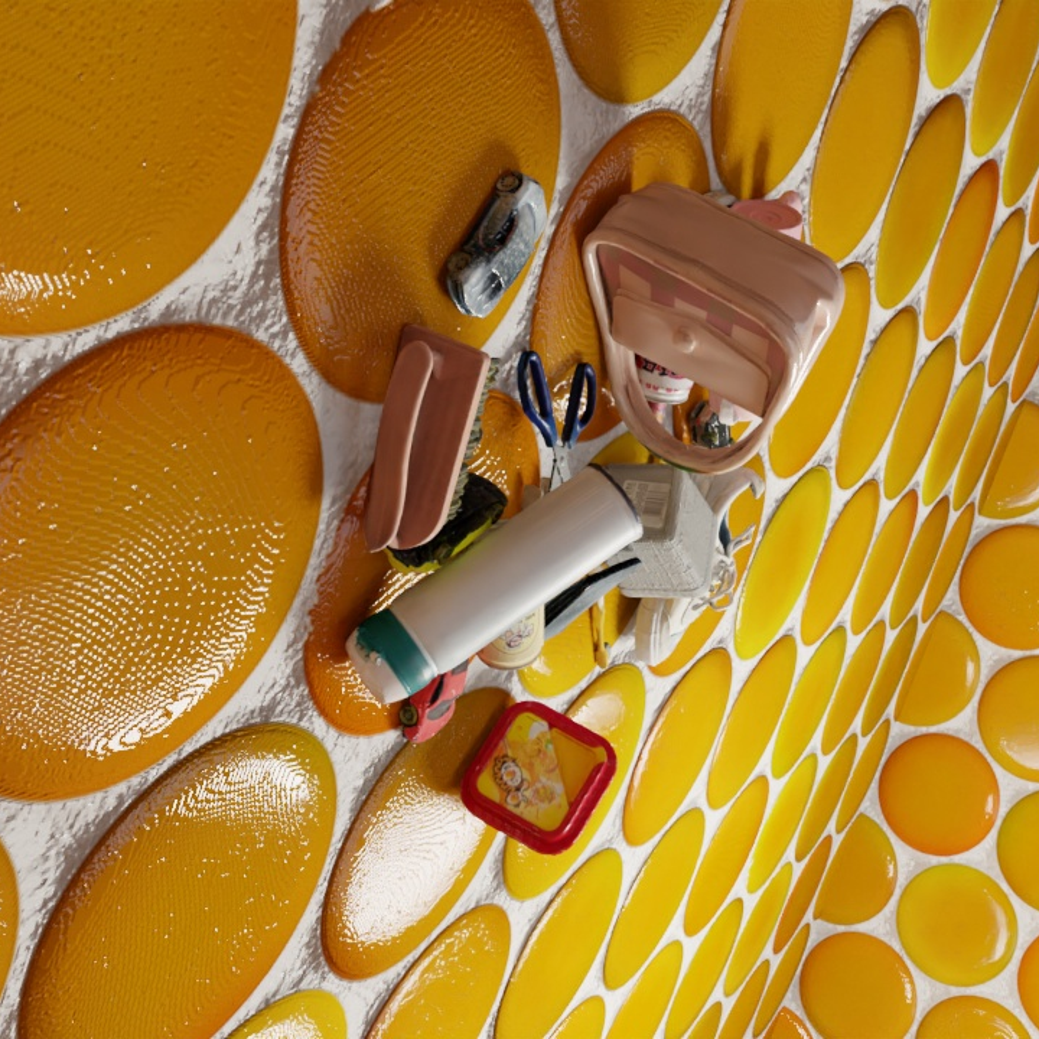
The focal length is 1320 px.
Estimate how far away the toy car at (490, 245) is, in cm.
88.1
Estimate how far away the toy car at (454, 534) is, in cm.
93.4
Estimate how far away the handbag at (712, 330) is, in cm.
104.9
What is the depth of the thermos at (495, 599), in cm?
94.8
